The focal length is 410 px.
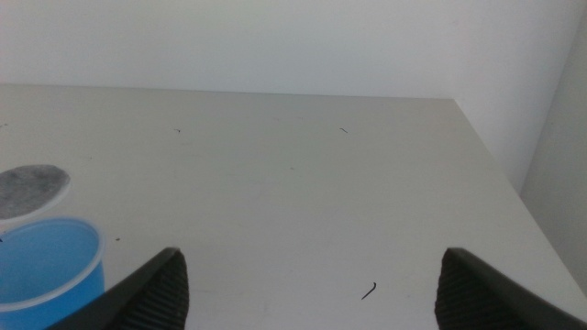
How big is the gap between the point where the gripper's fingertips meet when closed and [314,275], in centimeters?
21.7

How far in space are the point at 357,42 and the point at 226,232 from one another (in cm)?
34.9

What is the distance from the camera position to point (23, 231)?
262 mm

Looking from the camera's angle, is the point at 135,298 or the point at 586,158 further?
the point at 586,158

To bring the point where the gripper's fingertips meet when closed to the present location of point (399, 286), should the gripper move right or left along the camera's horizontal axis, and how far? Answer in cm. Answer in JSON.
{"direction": "right", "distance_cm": 7.5}

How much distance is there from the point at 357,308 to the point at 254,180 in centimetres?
18.0

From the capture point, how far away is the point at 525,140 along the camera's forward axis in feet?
2.16

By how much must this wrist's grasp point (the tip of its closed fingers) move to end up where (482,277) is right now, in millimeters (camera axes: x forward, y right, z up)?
(-23, 37, 6)

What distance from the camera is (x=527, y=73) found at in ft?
1.97

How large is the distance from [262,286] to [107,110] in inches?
14.47

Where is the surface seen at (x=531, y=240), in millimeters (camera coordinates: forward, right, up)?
(372, 212, -68)

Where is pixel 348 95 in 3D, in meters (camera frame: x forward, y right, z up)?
(0.624, 0.082, 0.103)

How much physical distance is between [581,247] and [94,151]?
0.61 metres

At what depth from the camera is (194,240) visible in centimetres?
35.7

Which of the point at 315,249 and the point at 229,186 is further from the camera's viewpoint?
the point at 229,186

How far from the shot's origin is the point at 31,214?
0.38 m

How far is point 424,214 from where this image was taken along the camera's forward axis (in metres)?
0.40

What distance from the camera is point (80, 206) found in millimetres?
389

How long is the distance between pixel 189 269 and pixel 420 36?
0.44m

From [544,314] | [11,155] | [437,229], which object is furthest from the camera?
[11,155]

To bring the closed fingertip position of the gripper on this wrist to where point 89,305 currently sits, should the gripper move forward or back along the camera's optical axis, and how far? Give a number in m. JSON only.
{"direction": "back", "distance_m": 0.035}

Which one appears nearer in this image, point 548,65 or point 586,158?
point 586,158

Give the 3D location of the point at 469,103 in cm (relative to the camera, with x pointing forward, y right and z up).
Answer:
(62.7, 26.4, 9.2)

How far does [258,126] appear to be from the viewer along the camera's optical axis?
53.3cm

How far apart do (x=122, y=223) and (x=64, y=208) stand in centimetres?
6.1

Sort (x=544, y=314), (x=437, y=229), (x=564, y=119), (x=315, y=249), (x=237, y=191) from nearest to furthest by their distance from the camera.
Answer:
(x=544, y=314) < (x=315, y=249) < (x=437, y=229) < (x=237, y=191) < (x=564, y=119)

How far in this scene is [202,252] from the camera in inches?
13.60
